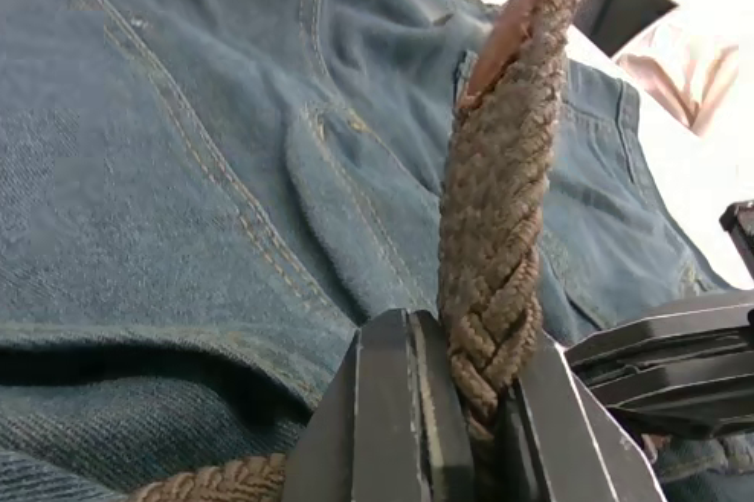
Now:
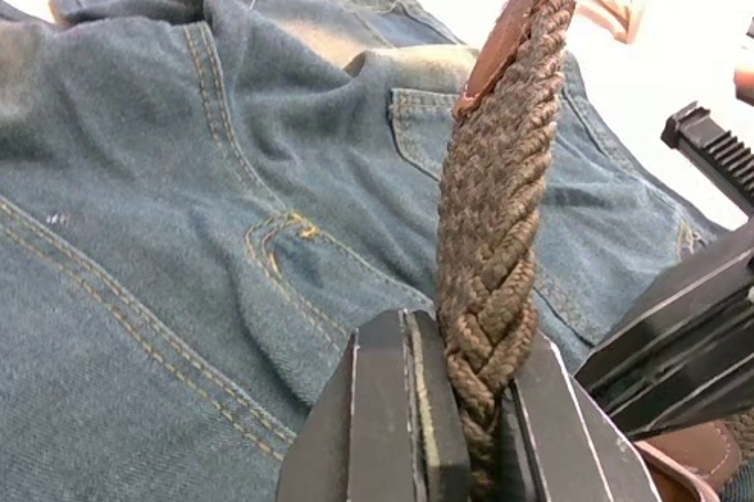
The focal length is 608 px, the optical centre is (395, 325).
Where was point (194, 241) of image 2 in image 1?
[257, 81]
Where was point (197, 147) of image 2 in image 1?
[282, 23]
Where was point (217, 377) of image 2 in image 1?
[243, 192]
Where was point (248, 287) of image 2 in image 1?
[296, 131]
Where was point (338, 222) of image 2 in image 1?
[387, 133]
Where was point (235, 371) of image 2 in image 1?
[261, 194]
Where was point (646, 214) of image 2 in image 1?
[658, 241]
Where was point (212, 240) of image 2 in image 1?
[275, 88]
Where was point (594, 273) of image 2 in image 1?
[599, 264]
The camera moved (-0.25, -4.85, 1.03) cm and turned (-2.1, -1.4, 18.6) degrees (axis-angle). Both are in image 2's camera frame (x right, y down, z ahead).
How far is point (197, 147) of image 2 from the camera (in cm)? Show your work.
Same point in image 1: (282, 23)
Lens distortion: small
With the camera's turn undone = (282, 23) rotated by (2.1, 1.4, -18.6) degrees = (200, 48)
Parallax in y = 48 - 147 = -99 px
Pixels from centre = 48 - 325 = -277 px
Depth = (focal length · move down - pixels from centre · move ahead) / parallax = (608 · (-4.85) - (-277) · 1.03) / (-99) = (-2948.8 - (-285.31)) / (-99) = -2663.49 / (-99) = 26.9 cm
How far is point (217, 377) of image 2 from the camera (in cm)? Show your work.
Same point in image 1: (243, 192)
Lens distortion: small
With the camera's turn undone = (243, 192) rotated by (2.1, 1.4, -18.6) degrees = (219, 223)
Parallax in y = 223 - 377 = -154 px
Pixels from centre = 223 - 325 = -102 px
Depth = (focal length · move down - pixels from centre · move ahead) / parallax = (608 · (-4.85) - (-102) · 1.03) / (-154) = (-2948.8 - (-105.06)) / (-154) = -2843.74 / (-154) = 18.5 cm
